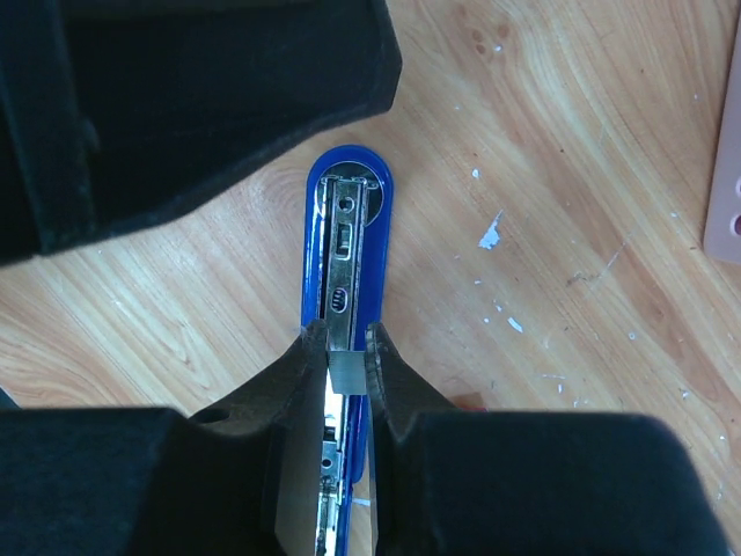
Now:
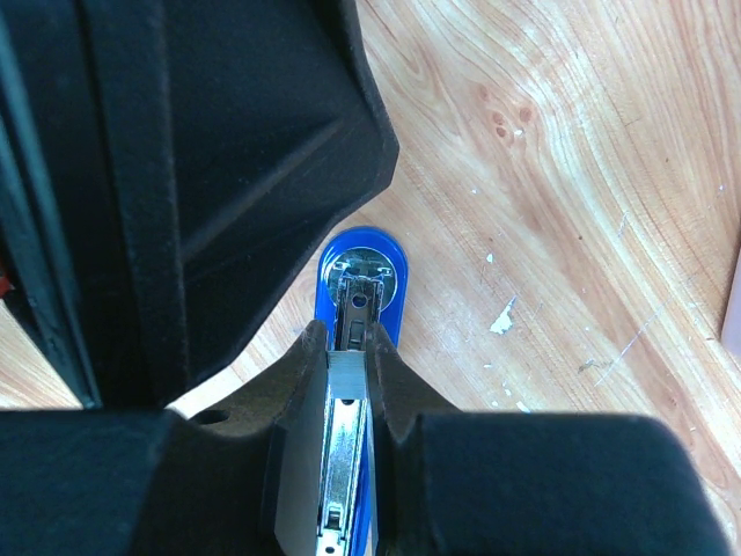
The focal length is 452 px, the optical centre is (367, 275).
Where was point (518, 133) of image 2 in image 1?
[497, 50]
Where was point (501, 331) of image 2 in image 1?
[490, 246]
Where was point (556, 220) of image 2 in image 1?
[537, 134]
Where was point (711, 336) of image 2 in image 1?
[694, 245]
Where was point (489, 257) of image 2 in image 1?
[474, 172]
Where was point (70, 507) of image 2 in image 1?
on the gripper
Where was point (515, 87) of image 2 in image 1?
[493, 4]
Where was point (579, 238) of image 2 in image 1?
[561, 150]
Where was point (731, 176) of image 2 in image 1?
[704, 85]
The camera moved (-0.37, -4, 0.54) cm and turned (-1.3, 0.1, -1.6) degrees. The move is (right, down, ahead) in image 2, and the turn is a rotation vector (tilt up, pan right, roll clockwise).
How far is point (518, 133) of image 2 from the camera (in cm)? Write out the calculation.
In image 1: (497, 50)
Lens distortion: small
With the camera's turn undone = (497, 50) rotated by (1.3, -0.1, 1.6) degrees = (504, 41)
Parallax in y = 41 − 133 = -92 px
Pixels from centre = 41 − 275 = -234 px
Depth = (focal length × move down − pixels from centre × move ahead) / parallax = (452 × (-4) − (-234) × 0.54) / (-92) = (-1808 − (-126.36)) / (-92) = -1681.64 / (-92) = 18.3 cm
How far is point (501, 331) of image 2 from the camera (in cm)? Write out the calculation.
In image 1: (490, 246)
Lens distortion: small
With the camera's turn undone = (490, 246) rotated by (1.3, -0.1, 1.6) degrees = (490, 239)
Parallax in y = 239 − 331 = -92 px
Pixels from centre = 239 − 275 = -36 px
Depth = (focal length × move down − pixels from centre × move ahead) / parallax = (452 × (-4) − (-36) × 0.54) / (-92) = (-1808 − (-19.44)) / (-92) = -1788.56 / (-92) = 19.4 cm
